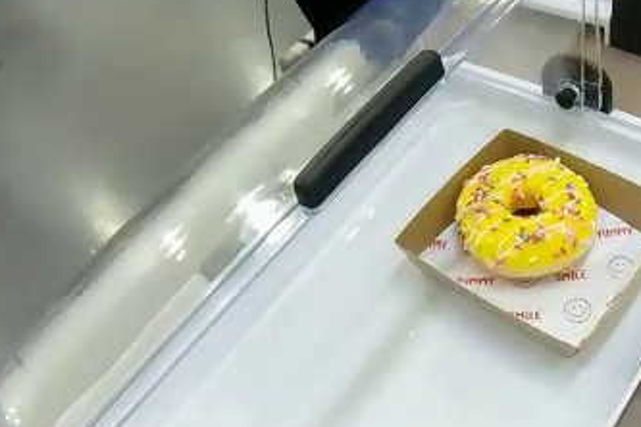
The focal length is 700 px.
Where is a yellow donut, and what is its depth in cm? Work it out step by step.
Location: (526, 212)
Opposite edges: (460, 233), (593, 200)
Span in the image = sqrt((593 - 460)^2 + (233 - 200)^2) = 137 px
Physical span ≈ 9.0 cm
Depth = focal length * physical span / span in the image = 700 * 9.0 / 137 = 46.0 cm
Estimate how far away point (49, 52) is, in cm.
255.3
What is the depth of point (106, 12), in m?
2.640
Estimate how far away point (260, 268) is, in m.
0.272
